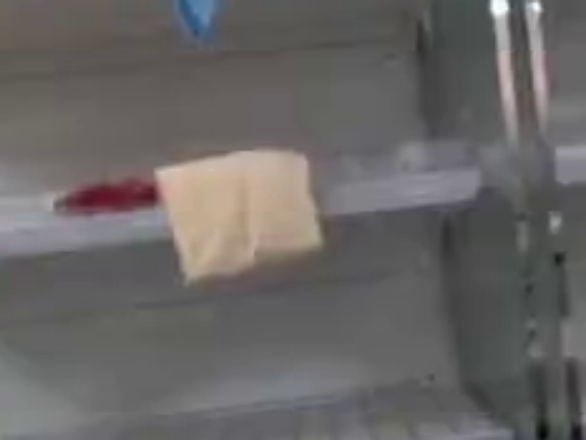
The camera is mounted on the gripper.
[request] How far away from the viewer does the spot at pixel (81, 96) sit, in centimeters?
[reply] It's 153.5 cm away.
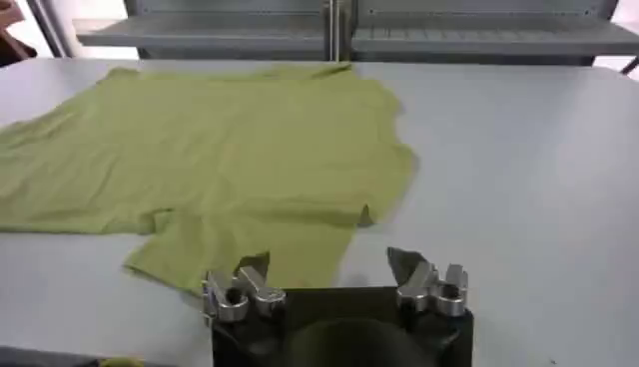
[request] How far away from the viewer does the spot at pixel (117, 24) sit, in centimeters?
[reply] It's 126.4 cm away.
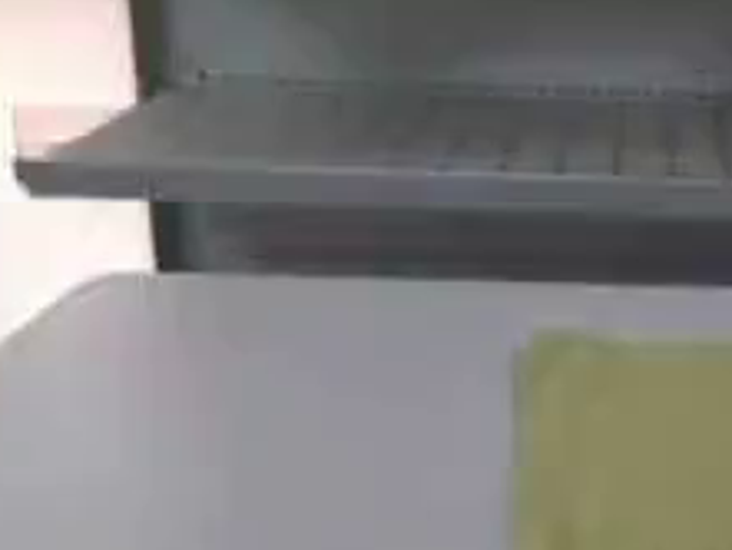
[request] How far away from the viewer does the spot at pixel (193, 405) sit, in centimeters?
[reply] It's 51.2 cm away.
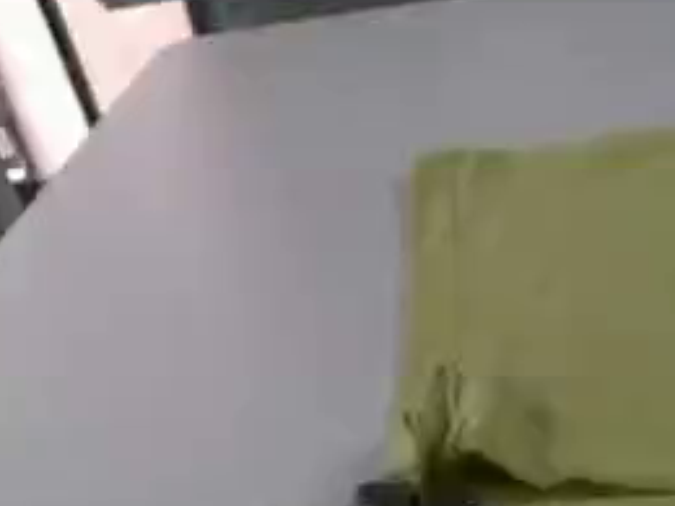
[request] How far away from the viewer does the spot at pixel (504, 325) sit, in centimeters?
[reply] It's 32.5 cm away.
